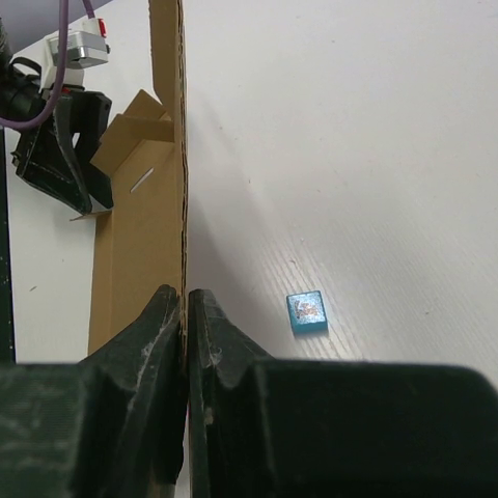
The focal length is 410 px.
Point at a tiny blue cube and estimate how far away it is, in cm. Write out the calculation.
Pixel: (304, 306)
Edges: (304, 294), (310, 332)
Size in the image = sqrt((310 - 304)**2 + (332 - 294)**2) = 38 px
Actual size ~ 3.1 cm
Depth = focal length * actual size / size in the image = 410 * 3.1 / 38 = 33.4 cm
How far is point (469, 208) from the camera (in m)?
0.348
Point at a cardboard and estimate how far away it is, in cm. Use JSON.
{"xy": [140, 238], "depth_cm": 36.5}
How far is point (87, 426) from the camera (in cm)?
3.2
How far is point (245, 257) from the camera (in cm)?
39.6
